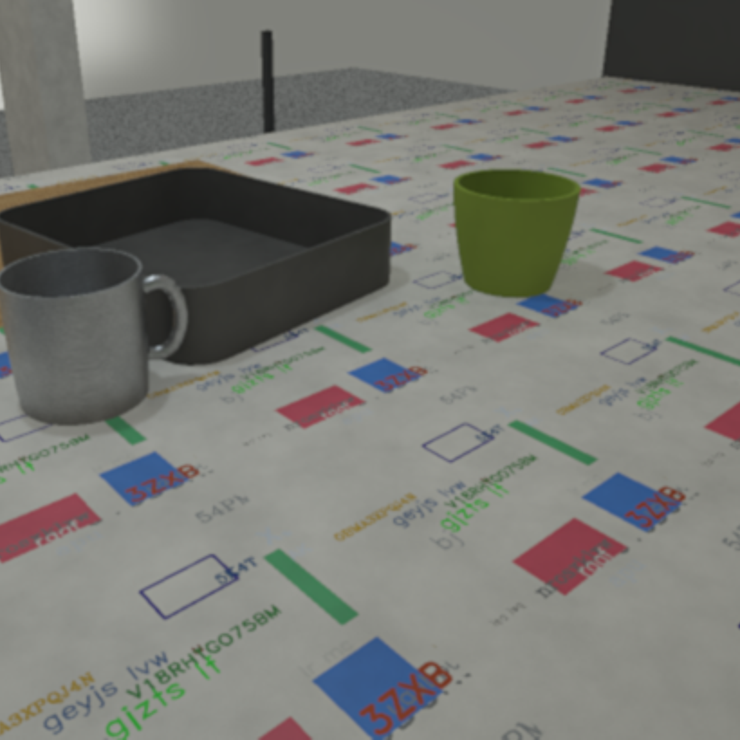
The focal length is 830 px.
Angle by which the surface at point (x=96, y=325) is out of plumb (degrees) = 0°
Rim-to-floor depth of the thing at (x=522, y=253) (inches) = 4in
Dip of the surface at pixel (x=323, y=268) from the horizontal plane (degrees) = 90°
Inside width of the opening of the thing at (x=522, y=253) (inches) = 4in
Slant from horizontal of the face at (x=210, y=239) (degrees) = 0°
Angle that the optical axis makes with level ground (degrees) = 28°
